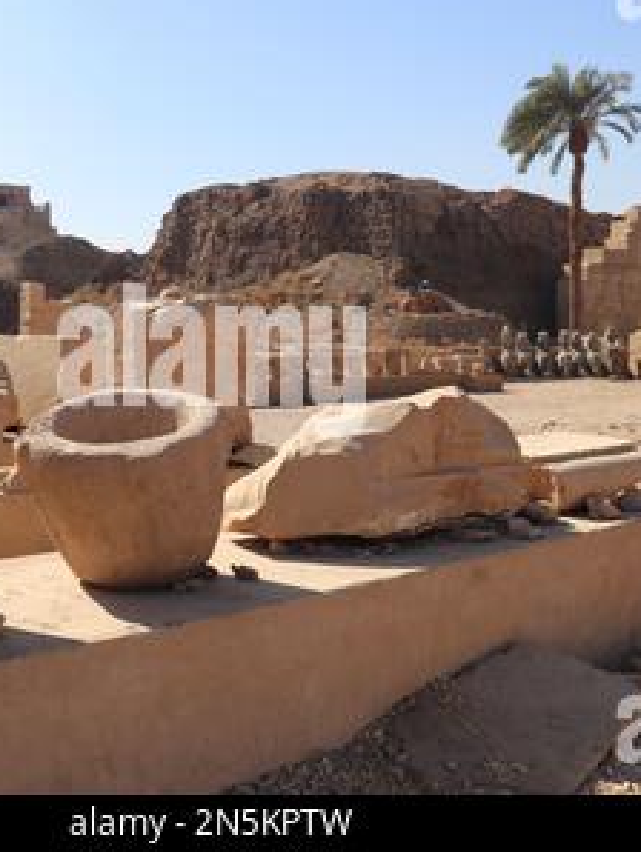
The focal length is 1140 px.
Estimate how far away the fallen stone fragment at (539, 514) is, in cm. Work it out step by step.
Edges: (519, 514), (558, 514)
True span ≈ 17.5 cm
Span in the image = 558 − 519 = 39 px
Distance = focal length × true span / span in the image = 1140 × 17.5 / 39 = 511.5 cm
